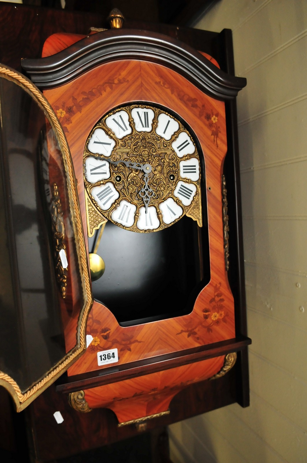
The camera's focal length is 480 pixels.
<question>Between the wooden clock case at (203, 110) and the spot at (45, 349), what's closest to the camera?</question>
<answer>the spot at (45, 349)</answer>
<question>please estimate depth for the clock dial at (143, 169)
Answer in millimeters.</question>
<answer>819 mm</answer>
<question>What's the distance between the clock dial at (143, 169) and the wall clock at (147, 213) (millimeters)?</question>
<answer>75 mm</answer>
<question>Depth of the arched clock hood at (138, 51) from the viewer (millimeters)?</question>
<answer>800 mm</answer>
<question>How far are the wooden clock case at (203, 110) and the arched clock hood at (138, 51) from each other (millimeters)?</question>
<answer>152 mm</answer>
